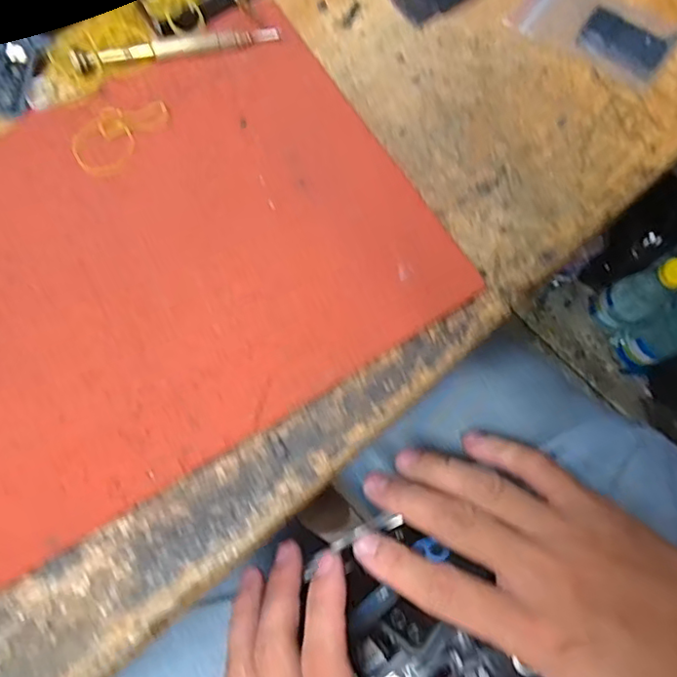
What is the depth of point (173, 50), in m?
0.297
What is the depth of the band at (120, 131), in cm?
29.3
